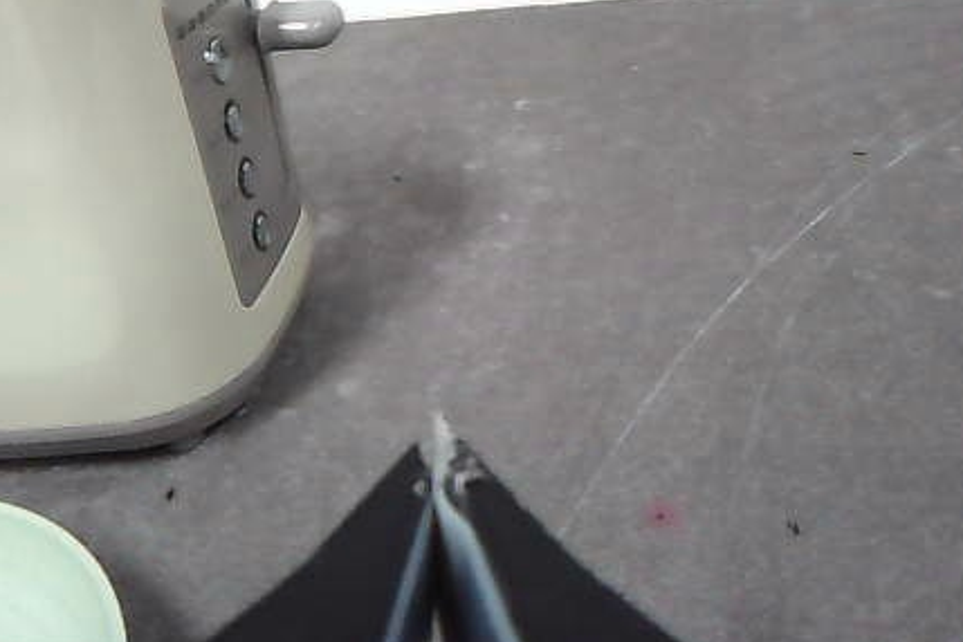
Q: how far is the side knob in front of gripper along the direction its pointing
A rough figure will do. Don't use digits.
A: twenty-five centimetres
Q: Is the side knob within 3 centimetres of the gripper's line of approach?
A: no
